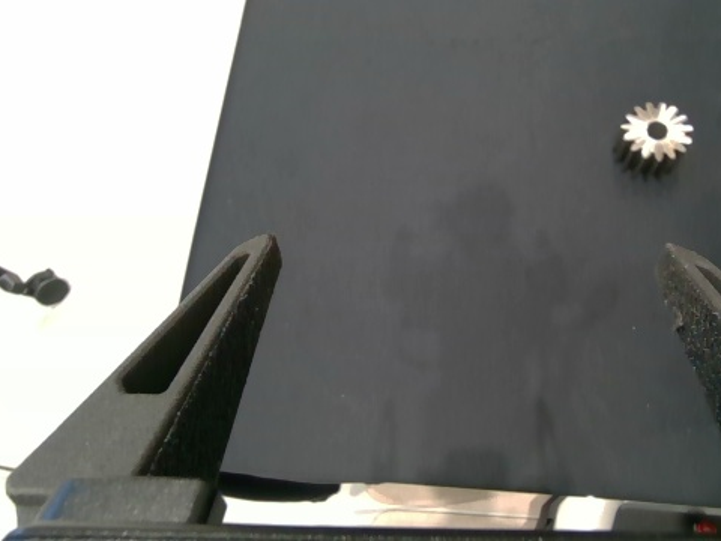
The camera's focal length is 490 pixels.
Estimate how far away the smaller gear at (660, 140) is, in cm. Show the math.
Physical size ≈ 4.9 cm
Opposite edges: (622, 128), (686, 149)
Size in the image = sqrt((686 - 622)^2 + (149 - 128)^2) = 67 px
Distance = focal length * physical size / size in the image = 490 * 4.9 / 67 = 35.8 cm
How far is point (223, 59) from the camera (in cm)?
47.0
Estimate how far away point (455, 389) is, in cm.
35.3
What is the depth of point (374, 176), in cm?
41.3
